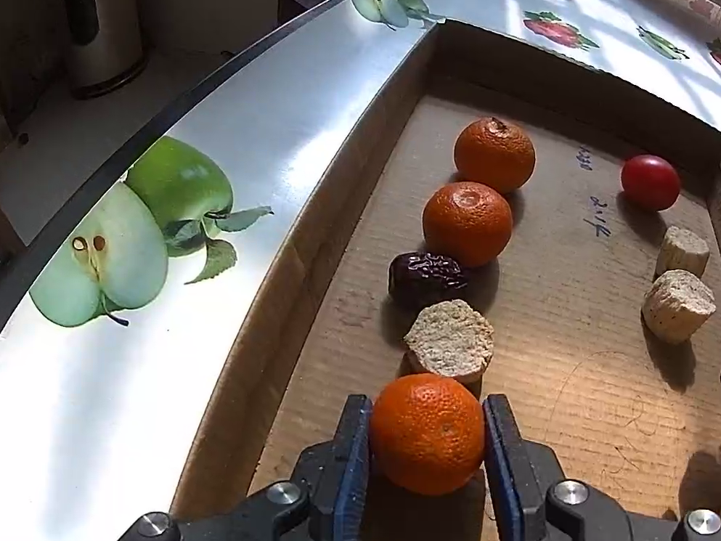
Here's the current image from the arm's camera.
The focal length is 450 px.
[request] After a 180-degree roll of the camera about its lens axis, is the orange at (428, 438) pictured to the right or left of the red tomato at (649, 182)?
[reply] right
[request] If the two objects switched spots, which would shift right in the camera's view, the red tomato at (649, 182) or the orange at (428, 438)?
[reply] the orange
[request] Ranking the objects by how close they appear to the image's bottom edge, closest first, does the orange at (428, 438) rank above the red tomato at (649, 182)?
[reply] yes
